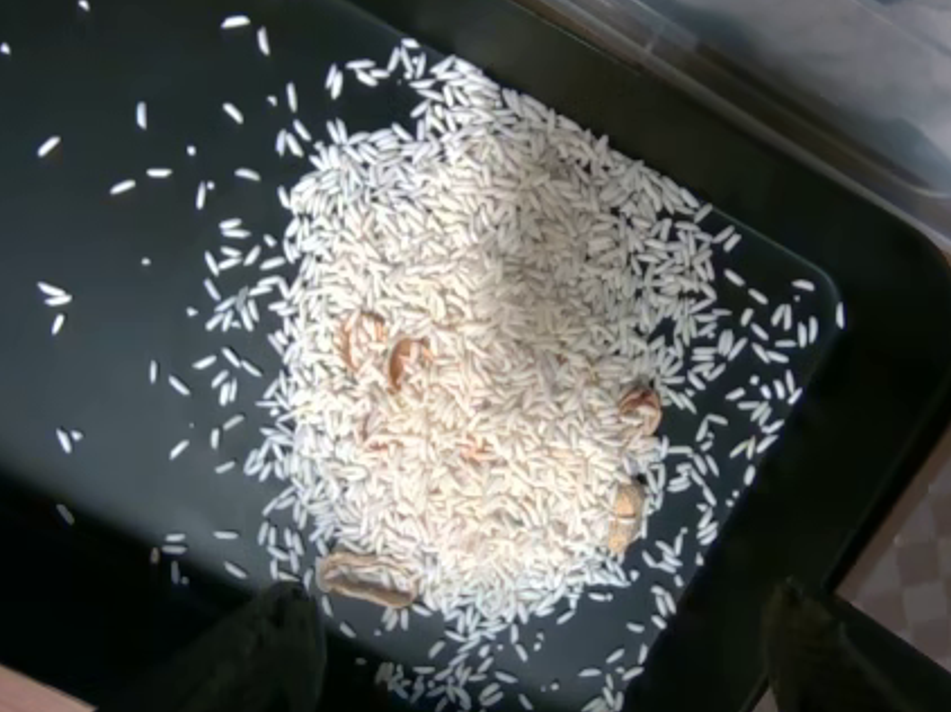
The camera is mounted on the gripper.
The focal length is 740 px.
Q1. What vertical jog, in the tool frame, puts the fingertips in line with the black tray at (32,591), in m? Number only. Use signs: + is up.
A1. -0.064

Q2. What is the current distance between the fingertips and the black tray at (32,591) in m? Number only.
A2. 0.161

